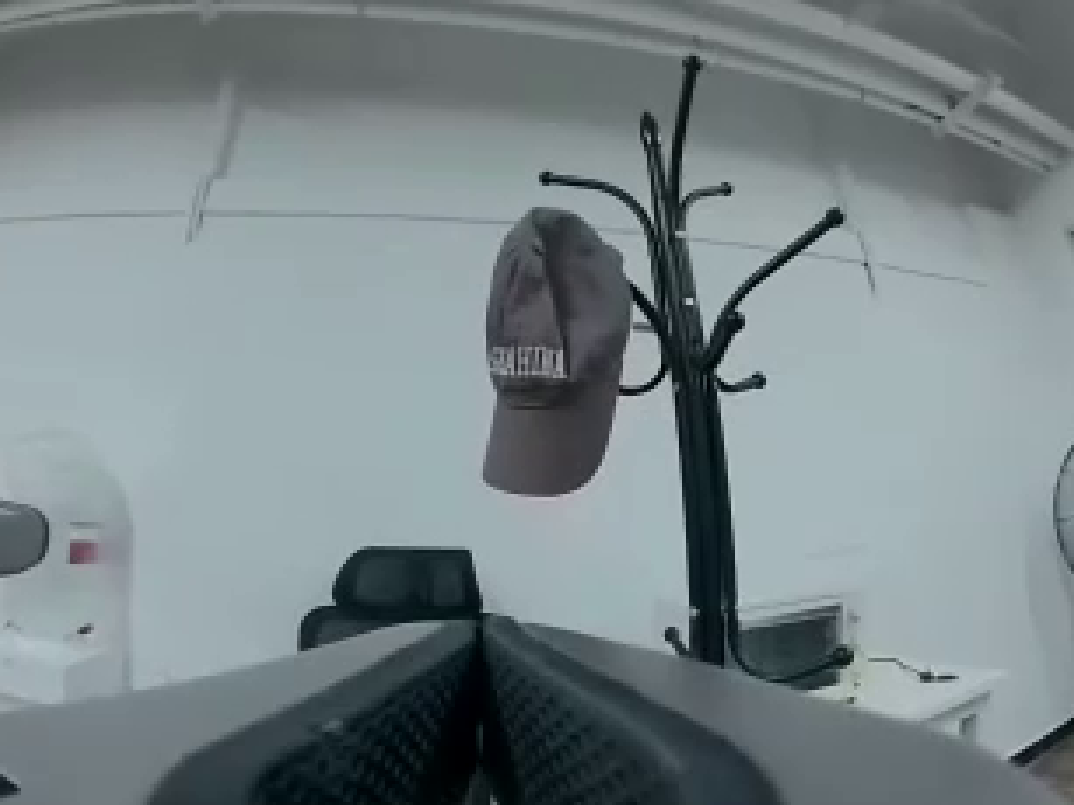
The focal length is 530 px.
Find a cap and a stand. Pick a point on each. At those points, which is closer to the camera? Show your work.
Cap: at (557, 313), depth ≈ 49.7 cm
Stand: at (673, 313), depth ≈ 62.6 cm
Compare the depths: 49.7 < 62.6
Closer to the camera: cap
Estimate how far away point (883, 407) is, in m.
1.728
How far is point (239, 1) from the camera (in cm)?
148.6
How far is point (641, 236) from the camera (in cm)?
181.3
